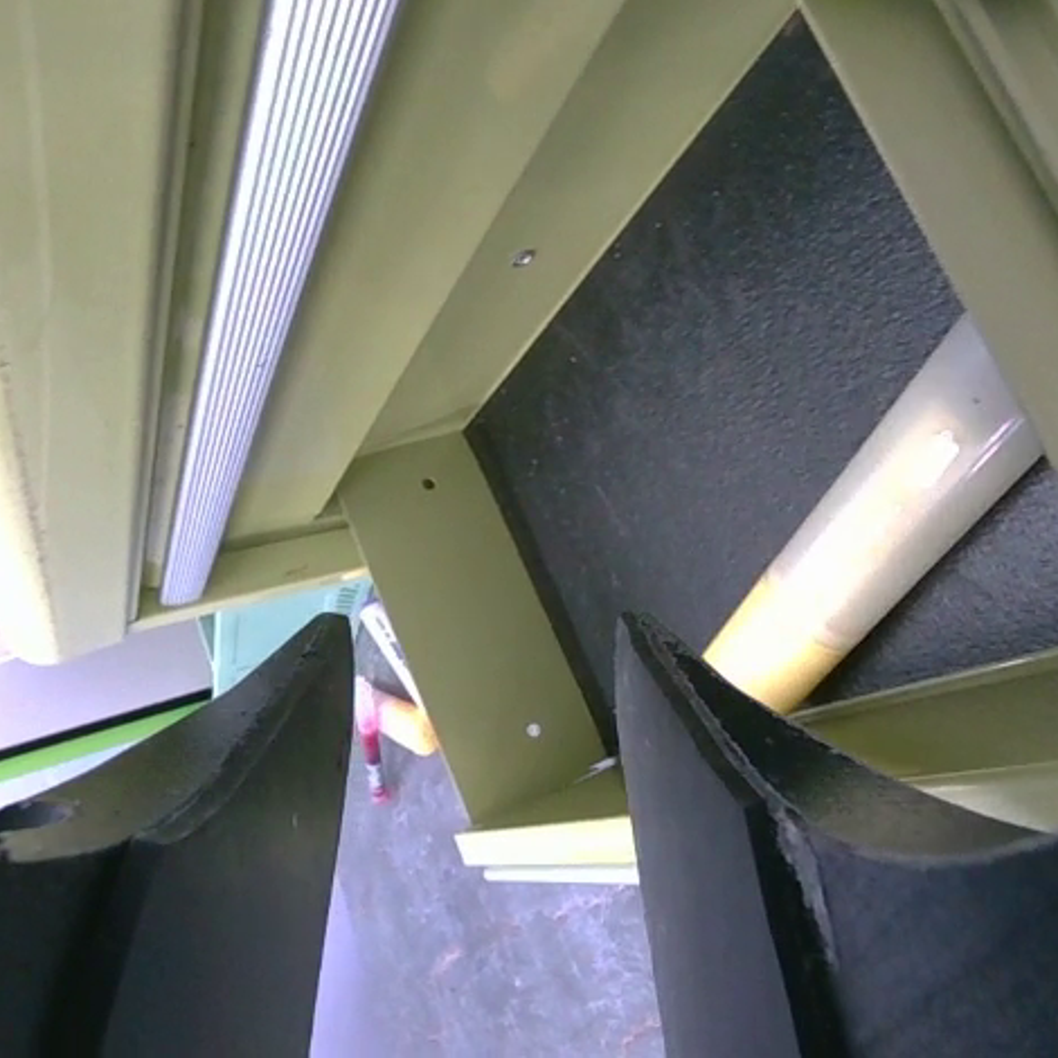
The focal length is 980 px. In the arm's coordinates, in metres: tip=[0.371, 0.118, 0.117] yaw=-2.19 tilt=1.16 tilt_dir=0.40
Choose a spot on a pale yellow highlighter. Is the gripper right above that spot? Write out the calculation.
Pale yellow highlighter: pixel (872, 530)
Spot straight below the gripper: (855, 538)
Offset right in the picture ≈ 0.003 m
Offset up in the picture ≈ 0.003 m
Picture right, in the arm's axes = (cos(yaw), sin(yaw)) = (cos(-2.19), sin(-2.19)) = (-0.580, -0.814)
Picture up, in the arm's axes = (-sin(yaw), cos(yaw)) = (0.814, -0.580)
Move = offset right * picture right + offset up * picture up = 0.003 * (-0.580, -0.814) + 0.003 * (0.814, -0.580) = (0.001, -0.004) m
Goal = tip + move = (0.371, 0.118) + (0.001, -0.004) = (0.372, 0.114) m
Distance to move = sqrt(0.001^2 + (-0.004)^2) = 0.004 m
Lined up (within 0.02 m)? 0.004 < 0.02, so yes
